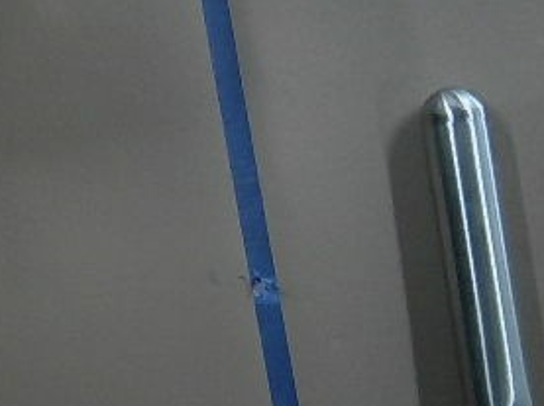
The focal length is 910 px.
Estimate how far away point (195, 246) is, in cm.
34.4
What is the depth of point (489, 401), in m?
0.328
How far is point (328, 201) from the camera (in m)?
0.344
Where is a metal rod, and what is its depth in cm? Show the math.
Location: (460, 150)
Edges: (465, 330), (517, 322)
Size in pixels = sqrt((517 - 465)^2 + (330 - 322)^2) = 53 px
Real size: about 1.9 cm
Distance from the camera = focal length * real size / size in pixels = 910 * 1.9 / 53 = 32.6 cm
